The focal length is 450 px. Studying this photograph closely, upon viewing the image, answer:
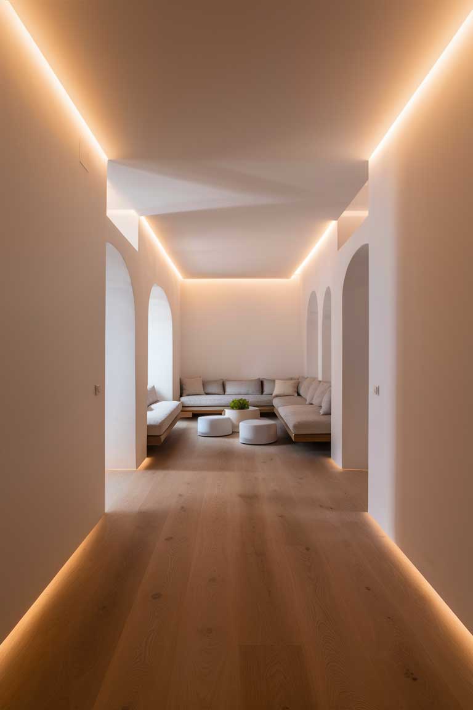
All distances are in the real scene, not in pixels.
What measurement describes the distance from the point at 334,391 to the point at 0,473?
13.2 feet

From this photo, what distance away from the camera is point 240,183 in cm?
413

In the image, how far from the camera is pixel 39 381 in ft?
7.68

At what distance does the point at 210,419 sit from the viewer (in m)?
6.99

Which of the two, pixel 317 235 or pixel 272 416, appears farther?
pixel 272 416

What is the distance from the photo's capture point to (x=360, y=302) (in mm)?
4887

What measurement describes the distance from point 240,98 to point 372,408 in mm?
2402

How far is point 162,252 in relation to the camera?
6863mm

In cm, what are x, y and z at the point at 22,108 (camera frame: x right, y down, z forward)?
(-103, -118, 216)

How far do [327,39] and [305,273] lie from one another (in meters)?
6.35

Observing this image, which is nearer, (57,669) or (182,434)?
(57,669)

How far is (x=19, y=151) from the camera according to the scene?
212 centimetres

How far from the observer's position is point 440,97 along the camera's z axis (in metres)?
2.38

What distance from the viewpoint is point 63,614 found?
225 centimetres

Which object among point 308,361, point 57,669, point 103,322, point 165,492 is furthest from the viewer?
point 308,361

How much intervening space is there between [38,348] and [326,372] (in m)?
5.25

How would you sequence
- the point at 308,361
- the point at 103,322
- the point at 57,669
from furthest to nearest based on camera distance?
the point at 308,361, the point at 103,322, the point at 57,669

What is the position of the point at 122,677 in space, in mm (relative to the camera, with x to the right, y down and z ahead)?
(-452, 1283, 1792)

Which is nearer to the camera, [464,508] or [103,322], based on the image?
[464,508]

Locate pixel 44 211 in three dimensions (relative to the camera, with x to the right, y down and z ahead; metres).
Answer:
(-1.03, -0.77, 2.42)

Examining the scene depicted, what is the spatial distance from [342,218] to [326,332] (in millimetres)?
1982

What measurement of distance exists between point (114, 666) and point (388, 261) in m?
2.82

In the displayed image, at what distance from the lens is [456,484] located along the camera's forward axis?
2.16m
